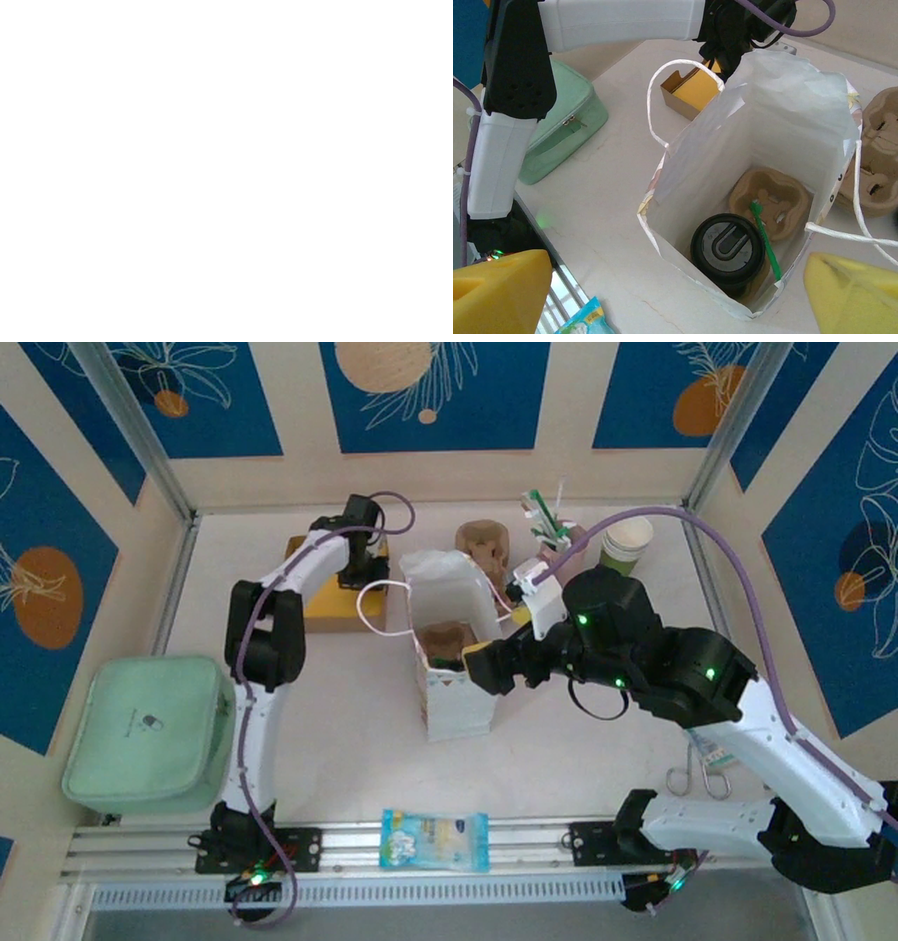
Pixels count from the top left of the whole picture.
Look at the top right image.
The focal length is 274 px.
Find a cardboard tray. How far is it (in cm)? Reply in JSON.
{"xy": [779, 202], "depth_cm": 45.2}
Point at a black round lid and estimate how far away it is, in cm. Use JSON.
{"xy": [728, 250], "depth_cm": 31.9}
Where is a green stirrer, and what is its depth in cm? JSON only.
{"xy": [767, 244], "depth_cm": 33.4}
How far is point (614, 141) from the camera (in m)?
0.611
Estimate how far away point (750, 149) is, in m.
0.417
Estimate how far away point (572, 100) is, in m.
0.573
